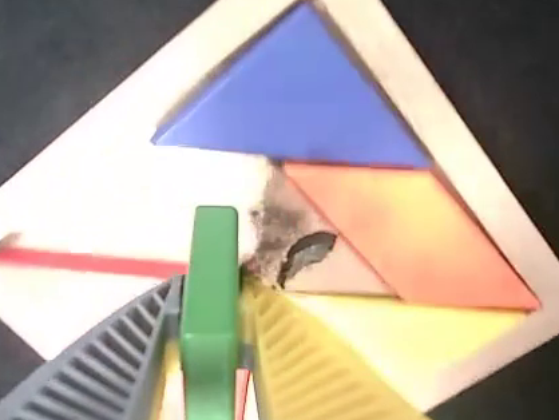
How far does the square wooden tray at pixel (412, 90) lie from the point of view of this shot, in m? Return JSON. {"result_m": 0.135}
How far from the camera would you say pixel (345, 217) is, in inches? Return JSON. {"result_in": 5.8}
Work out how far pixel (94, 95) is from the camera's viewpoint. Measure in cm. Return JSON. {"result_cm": 13.8}
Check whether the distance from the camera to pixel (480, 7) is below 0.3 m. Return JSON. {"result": true}
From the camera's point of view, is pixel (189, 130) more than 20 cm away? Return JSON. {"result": false}
